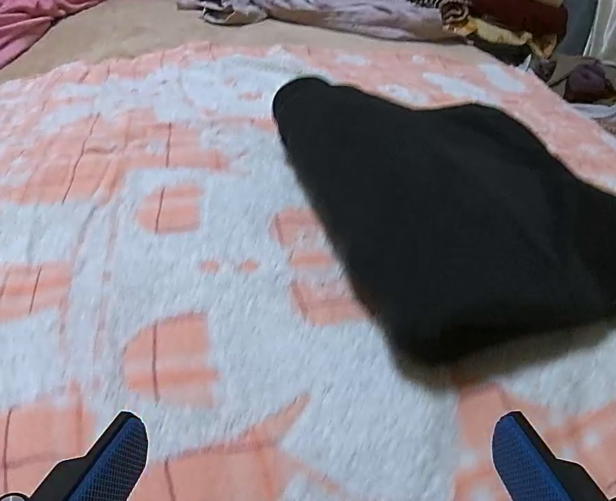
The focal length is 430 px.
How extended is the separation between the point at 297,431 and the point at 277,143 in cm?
25.9

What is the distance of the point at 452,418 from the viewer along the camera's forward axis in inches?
6.90

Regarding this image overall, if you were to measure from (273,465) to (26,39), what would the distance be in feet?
3.55

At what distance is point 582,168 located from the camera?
41.5 centimetres

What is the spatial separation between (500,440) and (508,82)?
0.72m

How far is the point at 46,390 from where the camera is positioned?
0.550 feet

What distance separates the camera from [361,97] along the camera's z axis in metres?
0.31

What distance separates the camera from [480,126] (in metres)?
0.30

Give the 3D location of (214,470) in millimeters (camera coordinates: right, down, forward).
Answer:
(-38, 86, 151)

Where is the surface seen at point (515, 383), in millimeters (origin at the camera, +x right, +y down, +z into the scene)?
(106, 65, 192)

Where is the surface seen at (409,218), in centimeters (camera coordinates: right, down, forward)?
(5.0, -1.6, 20.9)

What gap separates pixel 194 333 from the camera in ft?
0.67

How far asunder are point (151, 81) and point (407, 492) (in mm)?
513

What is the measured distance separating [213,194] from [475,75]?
568 mm

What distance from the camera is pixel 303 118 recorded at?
0.30 meters

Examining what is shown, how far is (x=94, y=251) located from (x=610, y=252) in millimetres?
312

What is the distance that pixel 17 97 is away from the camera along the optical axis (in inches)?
18.71

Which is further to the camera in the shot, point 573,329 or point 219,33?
point 219,33

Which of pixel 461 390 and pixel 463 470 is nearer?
pixel 463 470

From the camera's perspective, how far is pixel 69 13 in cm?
107.1

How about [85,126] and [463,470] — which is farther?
[85,126]

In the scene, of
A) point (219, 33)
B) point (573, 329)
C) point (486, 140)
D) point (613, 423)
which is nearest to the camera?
point (613, 423)

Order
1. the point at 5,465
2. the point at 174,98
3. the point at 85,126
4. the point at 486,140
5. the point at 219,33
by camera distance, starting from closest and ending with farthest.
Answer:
the point at 5,465 < the point at 486,140 < the point at 85,126 < the point at 174,98 < the point at 219,33
